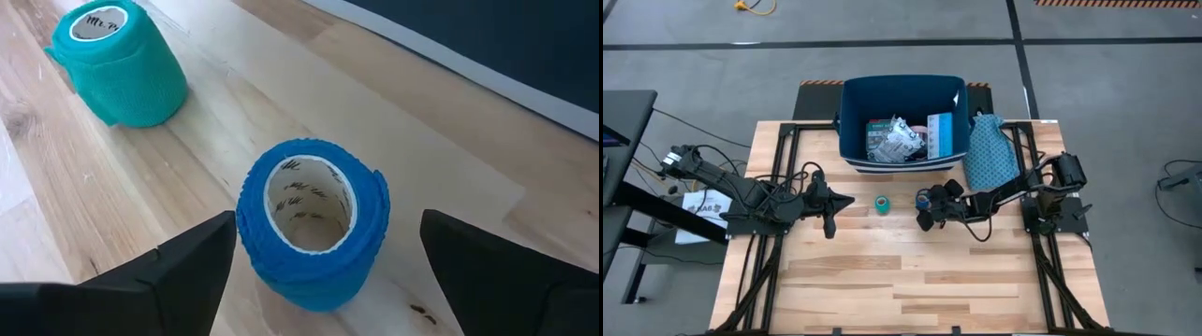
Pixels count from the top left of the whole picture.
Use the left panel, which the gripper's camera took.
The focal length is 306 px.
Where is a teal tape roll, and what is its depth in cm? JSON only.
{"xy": [117, 63], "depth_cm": 14.3}
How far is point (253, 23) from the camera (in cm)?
22.0
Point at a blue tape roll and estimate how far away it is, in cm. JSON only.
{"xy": [313, 222], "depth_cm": 13.9}
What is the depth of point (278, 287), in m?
0.085
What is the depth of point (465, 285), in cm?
8.3
